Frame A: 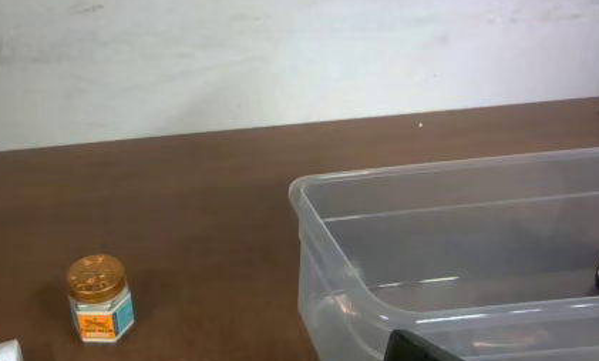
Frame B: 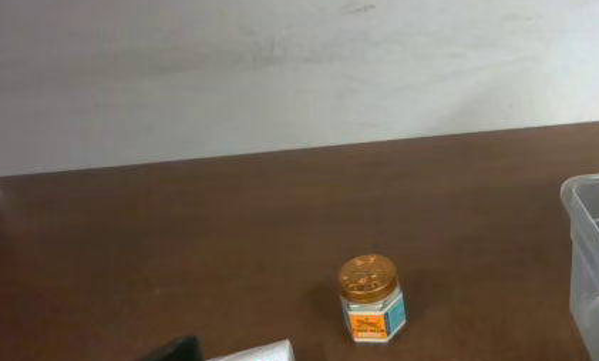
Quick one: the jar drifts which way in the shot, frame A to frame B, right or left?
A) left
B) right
B
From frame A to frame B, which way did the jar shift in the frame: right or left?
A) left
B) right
B
